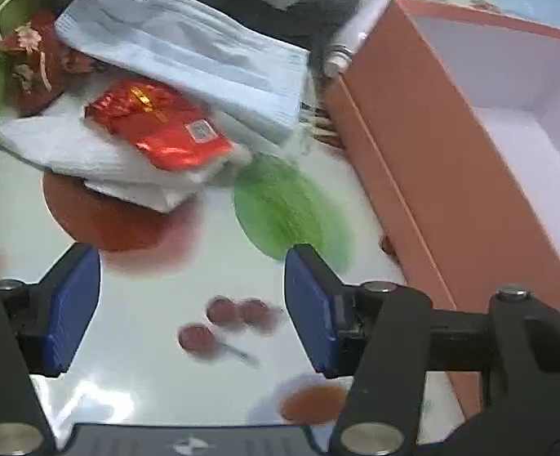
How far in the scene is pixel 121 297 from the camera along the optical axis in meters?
0.343

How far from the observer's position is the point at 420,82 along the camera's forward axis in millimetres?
425

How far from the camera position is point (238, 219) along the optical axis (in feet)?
1.351

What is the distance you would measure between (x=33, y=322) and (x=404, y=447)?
6.6 centimetres

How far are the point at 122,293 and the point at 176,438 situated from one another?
292 mm

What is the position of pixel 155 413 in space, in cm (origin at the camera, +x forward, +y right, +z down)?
(31.6, -6.4, 10.1)

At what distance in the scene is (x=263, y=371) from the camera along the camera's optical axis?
0.358m

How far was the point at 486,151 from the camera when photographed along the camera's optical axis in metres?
0.379

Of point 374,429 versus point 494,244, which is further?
point 494,244

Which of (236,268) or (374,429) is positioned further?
(236,268)

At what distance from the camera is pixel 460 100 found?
1.294 ft

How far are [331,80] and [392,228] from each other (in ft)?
0.535

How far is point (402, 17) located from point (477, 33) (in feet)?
0.407

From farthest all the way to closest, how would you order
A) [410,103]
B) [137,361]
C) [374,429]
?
[410,103]
[137,361]
[374,429]

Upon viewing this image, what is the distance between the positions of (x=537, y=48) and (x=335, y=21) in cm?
23.3

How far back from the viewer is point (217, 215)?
1.334 feet

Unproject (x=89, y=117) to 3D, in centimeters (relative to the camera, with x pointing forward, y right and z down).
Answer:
(39.0, -12.7, -7.2)

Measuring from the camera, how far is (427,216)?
1.409ft

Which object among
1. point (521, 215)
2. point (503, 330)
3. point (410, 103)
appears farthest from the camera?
point (410, 103)

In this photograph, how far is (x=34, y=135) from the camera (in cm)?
36.5

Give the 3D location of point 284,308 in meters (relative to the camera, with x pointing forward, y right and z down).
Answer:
(0.388, 0.004, 0.051)

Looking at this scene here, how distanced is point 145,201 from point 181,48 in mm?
108
